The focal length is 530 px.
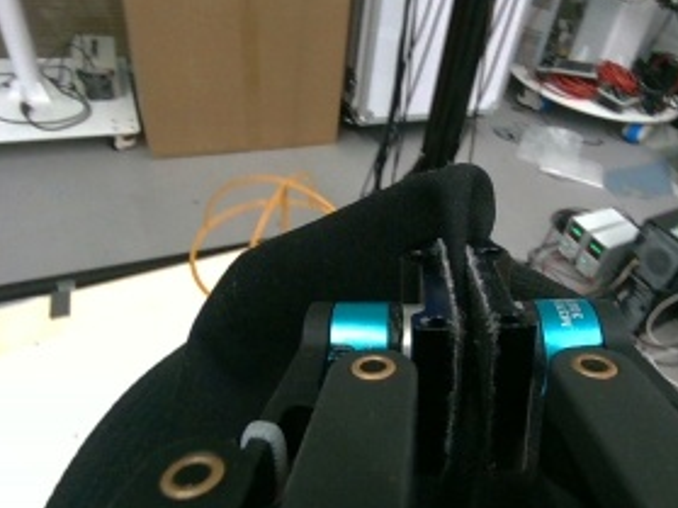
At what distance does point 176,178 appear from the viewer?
6.458 ft

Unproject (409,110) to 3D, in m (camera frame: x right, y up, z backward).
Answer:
(0.310, 0.623, -2.283)

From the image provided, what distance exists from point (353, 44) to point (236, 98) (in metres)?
0.508

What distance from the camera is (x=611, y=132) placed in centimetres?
268.2

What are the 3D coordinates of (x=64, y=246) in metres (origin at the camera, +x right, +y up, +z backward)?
(-0.812, 0.021, -1.666)

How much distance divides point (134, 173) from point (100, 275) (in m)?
0.527

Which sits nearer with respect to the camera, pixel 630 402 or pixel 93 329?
pixel 630 402

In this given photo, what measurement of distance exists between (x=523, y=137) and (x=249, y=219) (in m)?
1.484

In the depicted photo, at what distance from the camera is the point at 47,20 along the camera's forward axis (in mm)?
2290

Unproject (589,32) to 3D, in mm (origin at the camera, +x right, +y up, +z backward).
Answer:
(1370, 1215, -2766)

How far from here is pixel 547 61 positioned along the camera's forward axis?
110.35 inches

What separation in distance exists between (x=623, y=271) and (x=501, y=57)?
49.29 inches

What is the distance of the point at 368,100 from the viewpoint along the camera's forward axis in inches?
85.74

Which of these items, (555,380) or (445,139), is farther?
(445,139)

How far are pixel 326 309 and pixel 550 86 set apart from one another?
2.994 meters

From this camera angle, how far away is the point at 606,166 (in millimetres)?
2408

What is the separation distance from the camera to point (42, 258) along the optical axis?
5.312 ft

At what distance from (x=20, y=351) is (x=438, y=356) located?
0.645 m

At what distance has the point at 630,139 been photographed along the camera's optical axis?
2631 mm

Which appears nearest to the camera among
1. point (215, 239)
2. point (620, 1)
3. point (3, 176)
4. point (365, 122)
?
point (215, 239)

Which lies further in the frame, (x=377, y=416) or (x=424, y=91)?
(x=424, y=91)

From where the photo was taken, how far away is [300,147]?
7.261ft

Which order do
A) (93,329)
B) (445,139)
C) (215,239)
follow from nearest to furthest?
(93,329) < (445,139) < (215,239)
